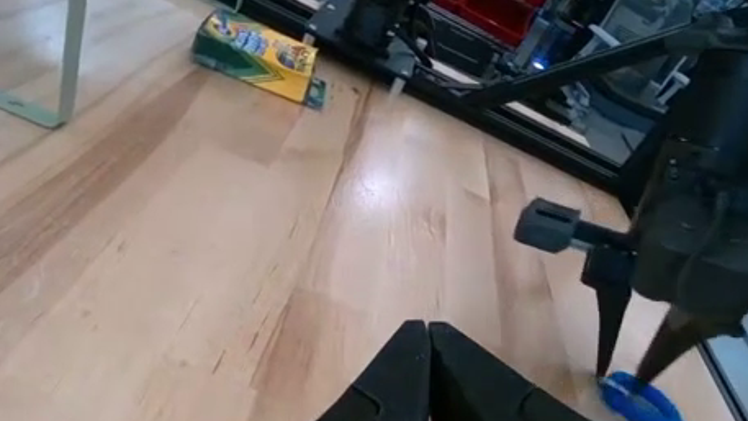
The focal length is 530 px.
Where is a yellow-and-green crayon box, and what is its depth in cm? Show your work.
Pixel: (239, 48)
Opposite edges: (199, 31), (312, 75)
Span in pixels = √((312 − 199)² + (75 − 31)²) = 121 px
Real span ≈ 9.7 cm
Distance from the camera = focal length × real span ÷ span in pixels = 530 × 9.7 ÷ 121 = 42.5 cm
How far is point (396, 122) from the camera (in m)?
0.526
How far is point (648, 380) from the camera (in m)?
0.331
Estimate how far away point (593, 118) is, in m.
3.037
